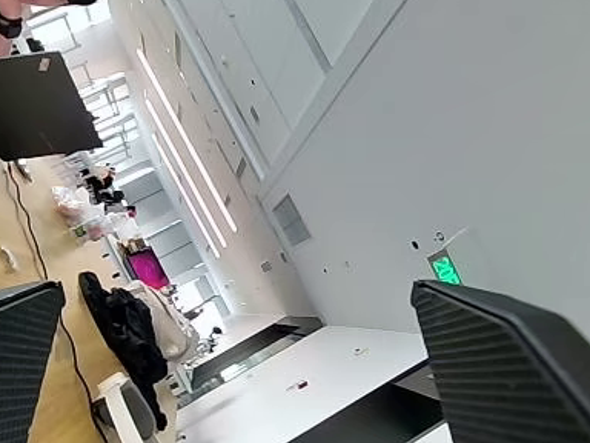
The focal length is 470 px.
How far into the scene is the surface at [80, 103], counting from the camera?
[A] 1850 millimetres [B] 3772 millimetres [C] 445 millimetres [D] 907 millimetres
D
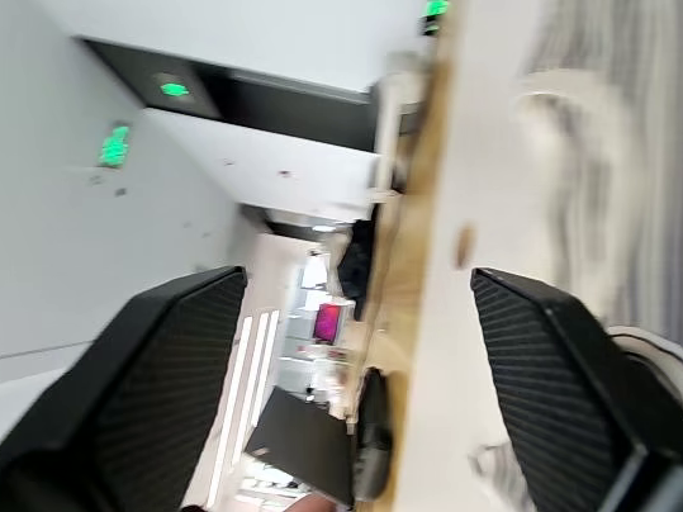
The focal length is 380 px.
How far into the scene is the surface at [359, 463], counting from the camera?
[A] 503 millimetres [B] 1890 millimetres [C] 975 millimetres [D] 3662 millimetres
A
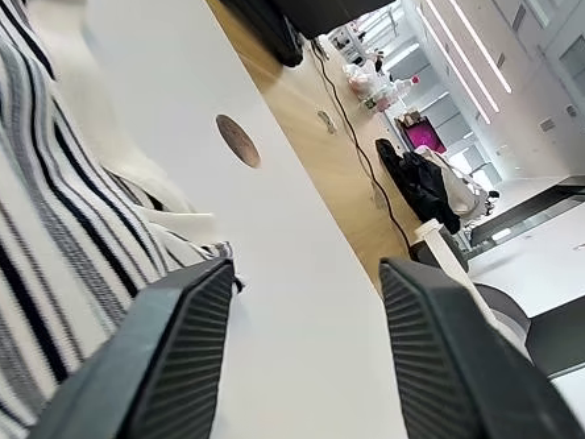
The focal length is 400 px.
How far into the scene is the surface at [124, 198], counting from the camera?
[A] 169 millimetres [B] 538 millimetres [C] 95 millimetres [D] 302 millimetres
A
